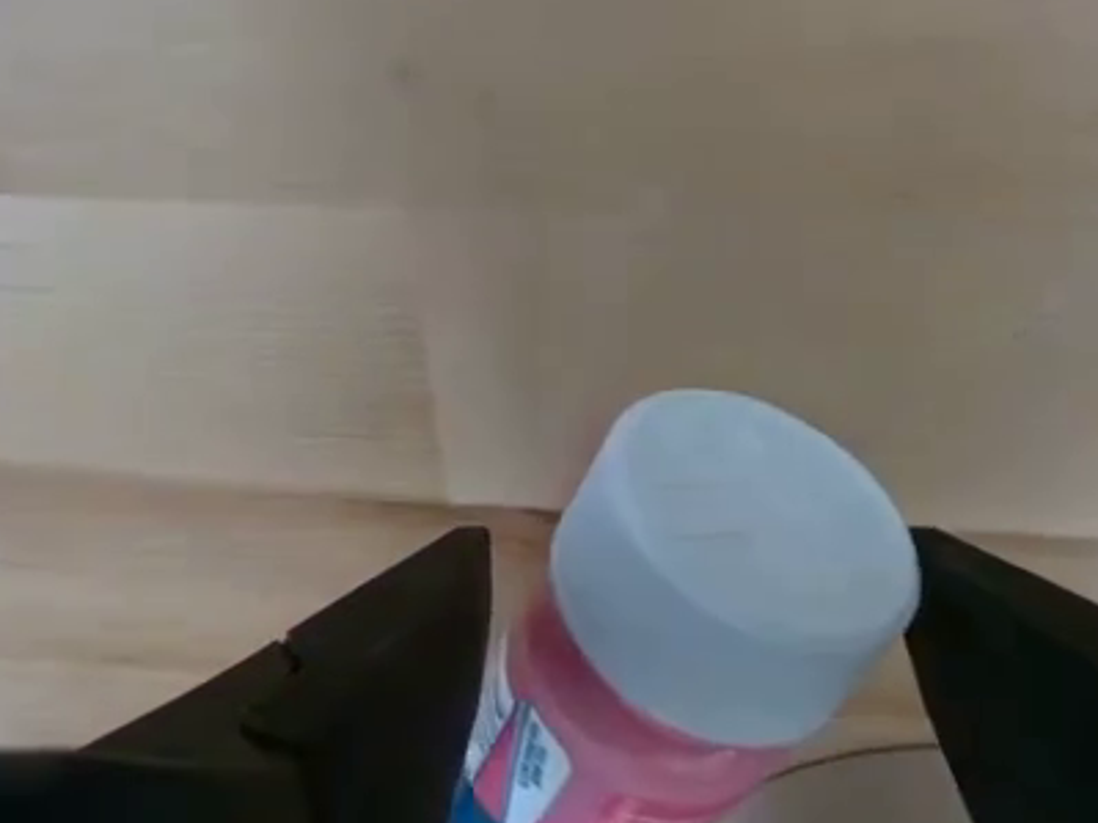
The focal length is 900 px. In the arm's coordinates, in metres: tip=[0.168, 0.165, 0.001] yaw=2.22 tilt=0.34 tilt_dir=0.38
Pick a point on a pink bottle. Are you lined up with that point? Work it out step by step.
Pink bottle: at (670, 650)
Where the gripper would land: (705, 559)
Gap right in the picture ≈ -0.004 m
Gap up in the picture ≈ 0.004 m
Picture right, in the arm's axes = (cos(yaw), sin(yaw)) = (cos(2.22), sin(2.22)) = (-0.605, 0.797)
Picture up, in the arm's axes = (-sin(yaw), cos(yaw)) = (-0.797, -0.605)
Move = gap right × picture right + gap up × picture up = -0.004 × (-0.605, 0.797) + 0.004 × (-0.797, -0.605) = (-0.001, -0.006) m
Target = tip + move = (0.168, 0.165) + (-0.001, -0.006) = (0.167, 0.159) m
Distance to move = √((-0.001)² + (-0.006)²) = 0.006 m
Lined up (within 0.02 m)? 0.006 < 0.02, so yes
